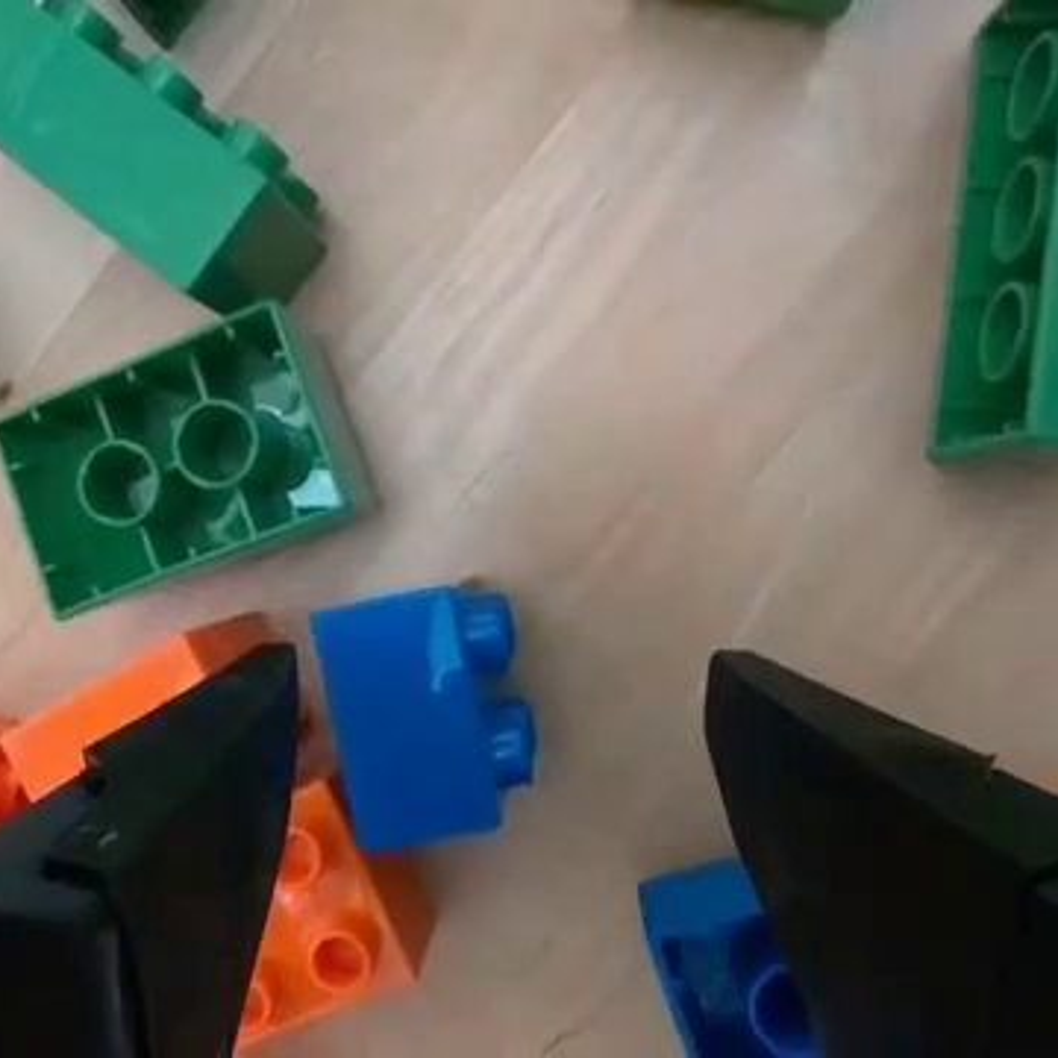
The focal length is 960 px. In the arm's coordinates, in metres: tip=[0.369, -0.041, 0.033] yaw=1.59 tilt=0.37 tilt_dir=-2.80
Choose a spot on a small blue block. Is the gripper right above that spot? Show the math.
Small blue block: at (418, 718)
Where the gripper would land: (505, 674)
Gap right in the image: about -0.011 m
Gap up in the image: about -0.005 m
Image right, in the arm's axes = (cos(yaw), sin(yaw)) = (cos(1.59), sin(1.59)) = (-0.019, 1.000)
Image up, in the arm's axes = (-sin(yaw), cos(yaw)) = (-1.000, -0.019)
Move = gap right * image right + gap up * image up = -0.011 * (-0.019, 1.000) + (-0.005) * (-1.000, -0.019) = (0.005, -0.011) m
Target = tip + move = (0.369, -0.041) + (0.005, -0.011) = (0.374, -0.052) m
Distance to move = sqrt(0.005^2 + (-0.011)^2) = 0.012 m
Lined up (within 0.02 m)? 0.012 < 0.02, so yes
